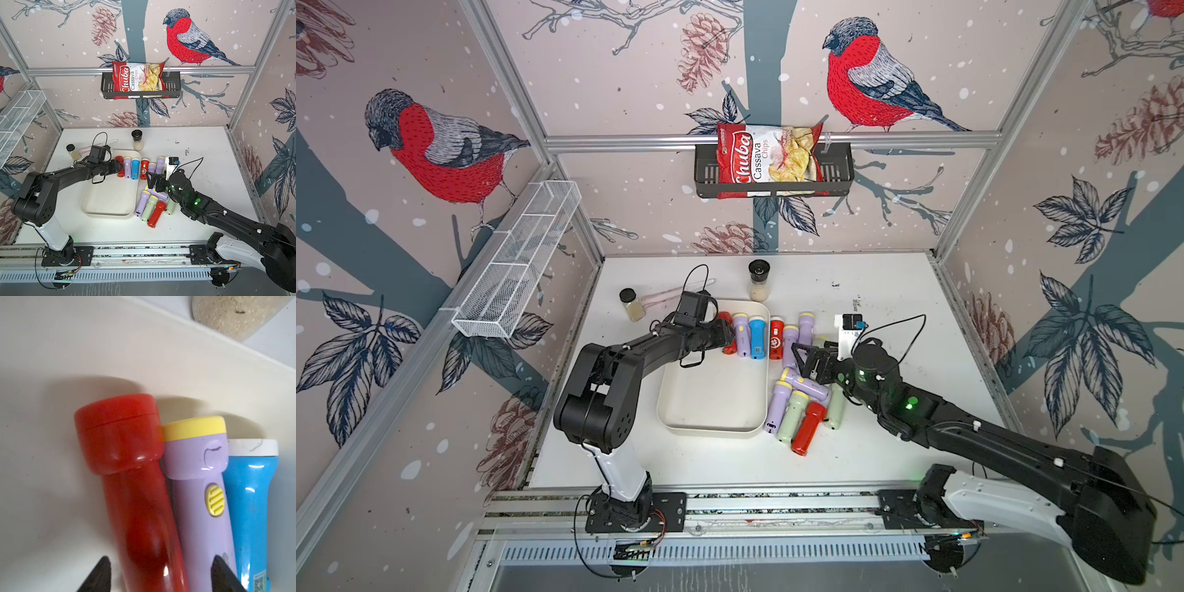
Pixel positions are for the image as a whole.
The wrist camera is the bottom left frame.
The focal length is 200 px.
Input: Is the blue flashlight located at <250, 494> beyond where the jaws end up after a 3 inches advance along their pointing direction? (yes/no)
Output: No
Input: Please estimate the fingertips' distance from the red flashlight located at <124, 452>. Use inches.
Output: 2.1 inches
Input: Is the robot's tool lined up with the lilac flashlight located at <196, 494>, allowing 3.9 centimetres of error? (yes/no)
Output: Yes
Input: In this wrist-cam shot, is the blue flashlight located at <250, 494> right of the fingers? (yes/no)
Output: Yes
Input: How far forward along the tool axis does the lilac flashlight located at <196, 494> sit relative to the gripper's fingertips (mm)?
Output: 31 millimetres
